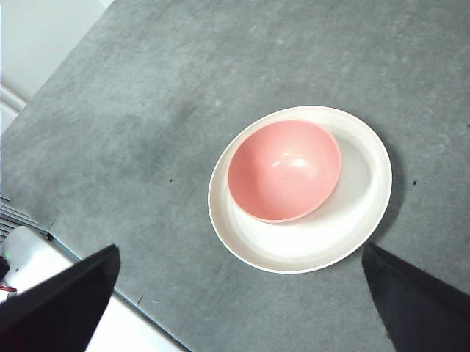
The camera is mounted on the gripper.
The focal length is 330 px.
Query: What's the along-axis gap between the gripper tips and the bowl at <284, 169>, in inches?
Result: Close to 11 inches.
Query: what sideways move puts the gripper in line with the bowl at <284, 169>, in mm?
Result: That's 52 millimetres right.
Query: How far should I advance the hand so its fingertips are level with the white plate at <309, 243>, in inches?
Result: 7 inches.
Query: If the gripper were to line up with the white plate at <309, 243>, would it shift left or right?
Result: Going by the photo, right.
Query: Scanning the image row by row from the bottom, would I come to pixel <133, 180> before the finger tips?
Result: No.
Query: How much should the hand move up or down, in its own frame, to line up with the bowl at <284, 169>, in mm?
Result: The gripper should go 65 millimetres down.
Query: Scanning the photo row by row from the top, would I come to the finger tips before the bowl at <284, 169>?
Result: No.
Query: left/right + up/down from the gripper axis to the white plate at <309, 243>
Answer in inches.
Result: Shift 3 inches right and 5 inches down.
